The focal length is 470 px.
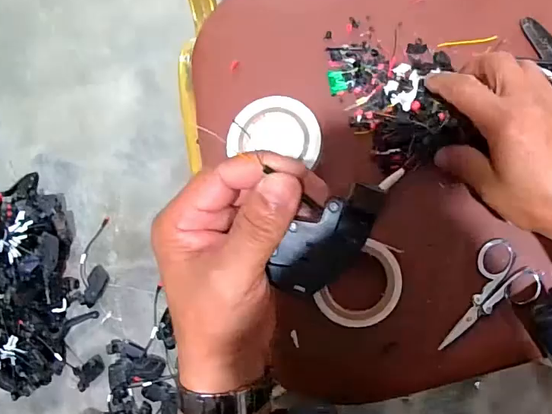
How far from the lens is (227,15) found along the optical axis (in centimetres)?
38.0

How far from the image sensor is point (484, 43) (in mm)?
338

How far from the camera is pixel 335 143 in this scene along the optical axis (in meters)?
0.351

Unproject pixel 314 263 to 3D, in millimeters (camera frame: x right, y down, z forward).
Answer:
(21, 31, 251)

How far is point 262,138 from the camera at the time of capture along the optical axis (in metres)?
0.344

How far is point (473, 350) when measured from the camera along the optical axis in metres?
0.311

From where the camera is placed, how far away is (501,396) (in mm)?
718

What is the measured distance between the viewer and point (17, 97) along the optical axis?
3.058ft

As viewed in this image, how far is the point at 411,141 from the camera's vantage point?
0.335m

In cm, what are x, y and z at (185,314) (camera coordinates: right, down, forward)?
(-4.8, 5.4, 23.4)

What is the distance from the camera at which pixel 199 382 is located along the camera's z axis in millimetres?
244
